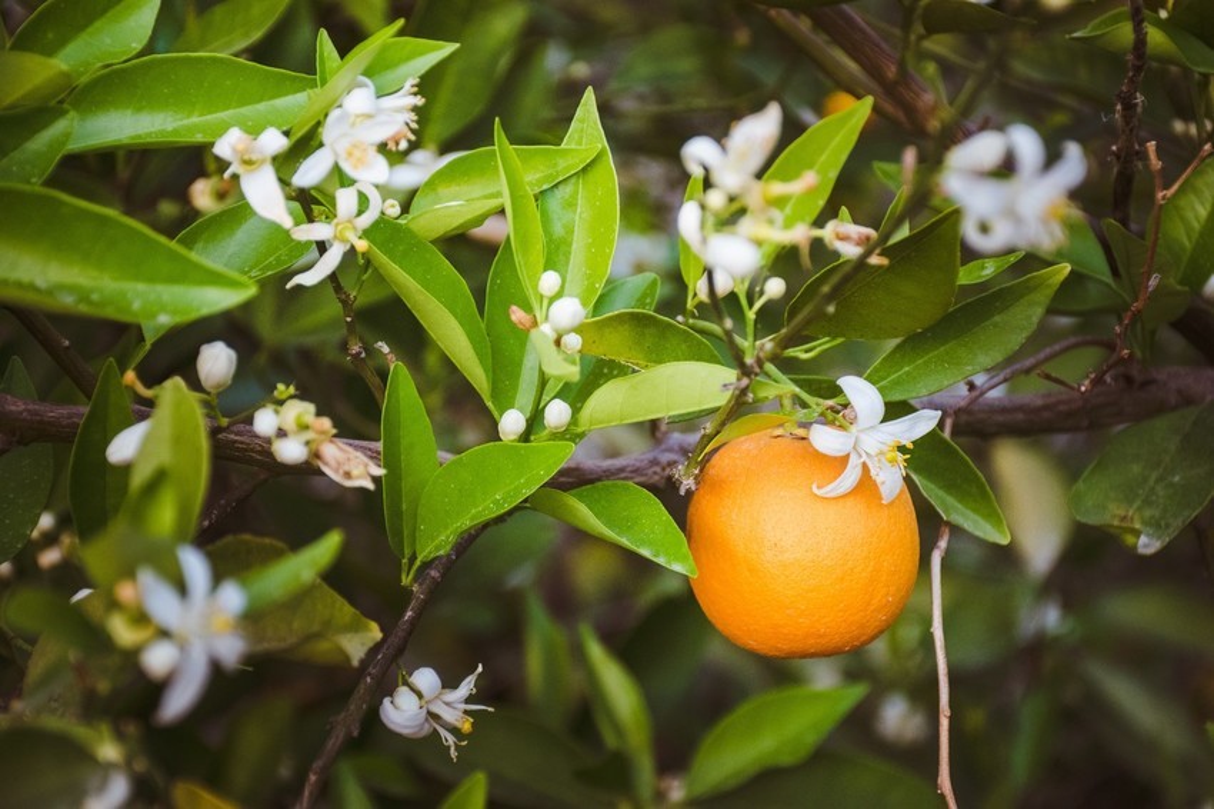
- Length of the white petal seen at x=184, y=685 (cm)? Digits only.
= 2.1
- Planning a pinch grasp on the green leaf seen at x=183, y=102: how wide is it (cm)? Digits only.
= 2.9
- What's the actual width across the white petal seen at x=184, y=685 (cm)? Digits only.
= 0.8
- Does the white petal seen at x=184, y=685 or the green leaf seen at x=183, y=102 sit farther from the camera?
= green leaf
- Estimate the camera's range to the cluster of buds seen at x=313, y=443. Measure in cm. Digits only.
= 47.9
- What width must the gripper clear to close on the ripe orange (cm)? Digits only.
= 7.3
- Figure out the length of the drooping flower seen at x=189, y=631. Measure in cm. Digits only.
= 4.1
